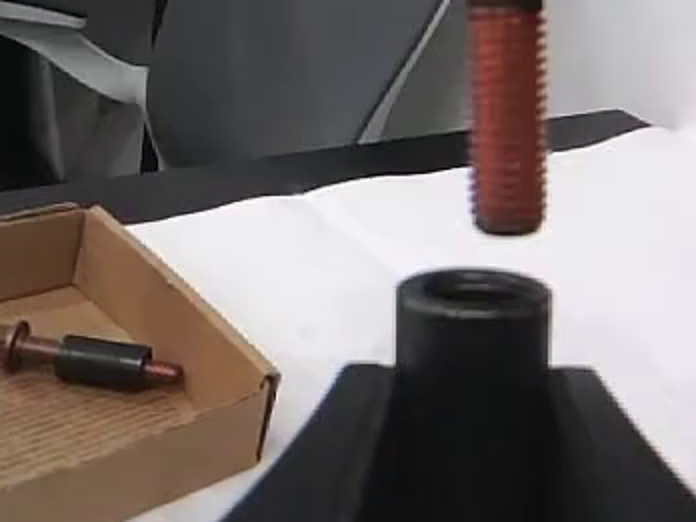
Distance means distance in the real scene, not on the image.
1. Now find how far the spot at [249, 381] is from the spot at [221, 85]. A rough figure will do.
0.77 meters
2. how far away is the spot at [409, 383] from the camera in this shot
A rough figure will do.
It's 0.11 meters away.
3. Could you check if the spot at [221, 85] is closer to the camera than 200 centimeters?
Yes.
